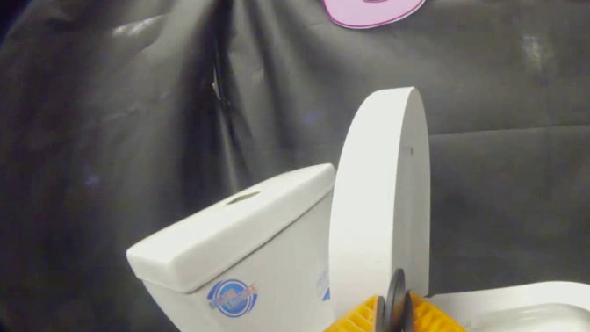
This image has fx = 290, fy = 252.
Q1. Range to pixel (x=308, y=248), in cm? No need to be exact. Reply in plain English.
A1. In camera coordinates, pixel (x=308, y=248) has a depth of 35cm.

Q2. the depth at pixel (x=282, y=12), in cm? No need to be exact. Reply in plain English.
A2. In this image, the depth of pixel (x=282, y=12) is roughly 70cm.

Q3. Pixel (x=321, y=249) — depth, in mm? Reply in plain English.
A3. Seen from the camera, pixel (x=321, y=249) lies at a depth of 375mm.

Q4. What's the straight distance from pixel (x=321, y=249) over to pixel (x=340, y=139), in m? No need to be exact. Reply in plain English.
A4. The real-world distance between pixel (x=321, y=249) and pixel (x=340, y=139) is approximately 0.40m.

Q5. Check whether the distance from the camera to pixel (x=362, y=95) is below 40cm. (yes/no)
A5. No.

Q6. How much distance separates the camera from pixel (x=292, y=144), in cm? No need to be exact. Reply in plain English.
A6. Seen from the camera, pixel (x=292, y=144) lies at a depth of 75cm.

